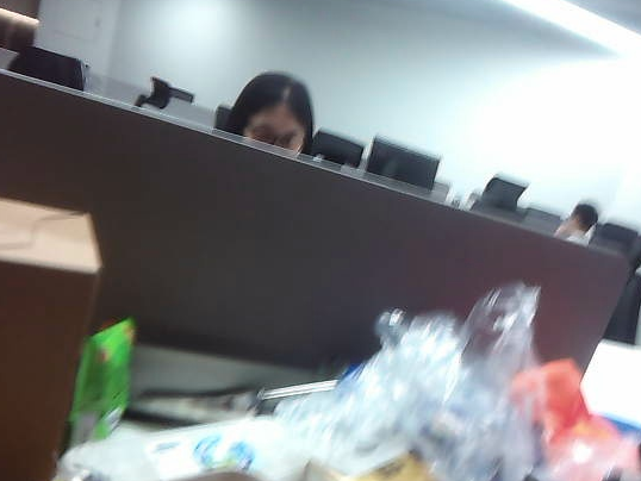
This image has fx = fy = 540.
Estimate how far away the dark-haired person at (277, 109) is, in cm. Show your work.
Real size: about 19.8 cm
Edges: (237, 97), (313, 120)
Size in the image = sqrt((313 - 237)^2 + (120 - 97)^2) = 79 px
Distance = focal length * real size / size in the image = 540 * 19.8 / 79 = 135.3 cm
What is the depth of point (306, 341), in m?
0.81
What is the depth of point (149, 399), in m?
0.68
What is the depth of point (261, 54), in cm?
420.7
